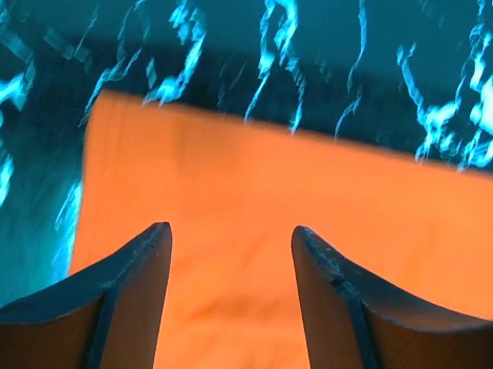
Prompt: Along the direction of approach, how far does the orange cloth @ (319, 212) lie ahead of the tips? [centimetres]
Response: 6.3 centimetres

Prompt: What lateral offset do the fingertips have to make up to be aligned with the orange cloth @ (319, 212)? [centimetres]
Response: Right by 5.1 centimetres

